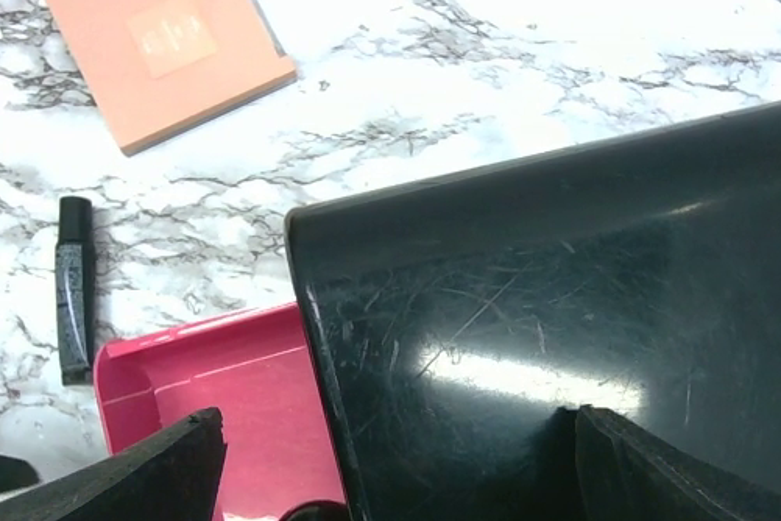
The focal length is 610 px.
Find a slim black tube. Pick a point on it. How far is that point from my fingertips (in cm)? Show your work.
Where the fingertips would meet: pixel (401, 424), depth ~ 14.9 cm
Slim black tube: pixel (75, 250), depth ~ 31.3 cm
Forward = object depth - fingertip depth = 31.3 - 14.9 = 16.4 cm
Right of the fingertips ~ -17.5 cm
Down from the fingertips ~ -6.8 cm
Total distance = sqrt(forward**2 + right**2 + down**2) = sqrt(16.4**2 + (-17.5)**2 + (-6.8)**2) = 24.9 cm
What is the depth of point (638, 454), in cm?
10.9
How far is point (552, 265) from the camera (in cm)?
13.6
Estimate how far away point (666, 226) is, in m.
0.137
